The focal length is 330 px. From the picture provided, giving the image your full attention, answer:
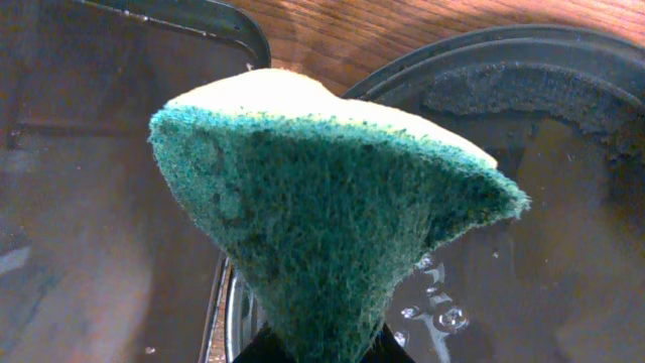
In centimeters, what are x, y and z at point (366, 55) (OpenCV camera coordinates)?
(2.5, -7.6, 19.7)

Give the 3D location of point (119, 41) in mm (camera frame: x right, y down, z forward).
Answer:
(-115, -78, 181)

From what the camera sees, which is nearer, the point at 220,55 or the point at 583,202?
the point at 220,55

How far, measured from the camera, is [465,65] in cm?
19.2

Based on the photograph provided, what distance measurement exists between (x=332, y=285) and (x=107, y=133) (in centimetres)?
18.4

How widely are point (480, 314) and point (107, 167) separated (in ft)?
0.84

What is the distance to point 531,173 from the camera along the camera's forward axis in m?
0.21

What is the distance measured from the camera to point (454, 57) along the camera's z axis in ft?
0.61

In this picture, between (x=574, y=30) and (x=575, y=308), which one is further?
(x=575, y=308)

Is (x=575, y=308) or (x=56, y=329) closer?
(x=56, y=329)

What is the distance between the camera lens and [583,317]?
0.23 metres

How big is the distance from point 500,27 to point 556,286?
17.7 centimetres

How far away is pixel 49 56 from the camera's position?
0.18m

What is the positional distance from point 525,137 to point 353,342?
0.652 ft

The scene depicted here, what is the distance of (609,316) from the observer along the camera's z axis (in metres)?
0.23

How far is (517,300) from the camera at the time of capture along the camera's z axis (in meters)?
0.22

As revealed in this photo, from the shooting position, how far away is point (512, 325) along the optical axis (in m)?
0.23

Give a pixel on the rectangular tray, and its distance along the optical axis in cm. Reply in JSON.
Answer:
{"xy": [91, 202], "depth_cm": 19.0}

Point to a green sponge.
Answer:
(323, 211)
